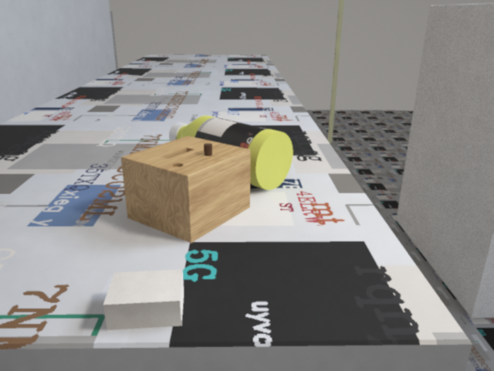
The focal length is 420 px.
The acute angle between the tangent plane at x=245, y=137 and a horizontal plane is 38°.
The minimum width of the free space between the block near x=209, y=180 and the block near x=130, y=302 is 66 millimetres.
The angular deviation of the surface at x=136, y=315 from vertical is 0°.
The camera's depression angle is 22°.
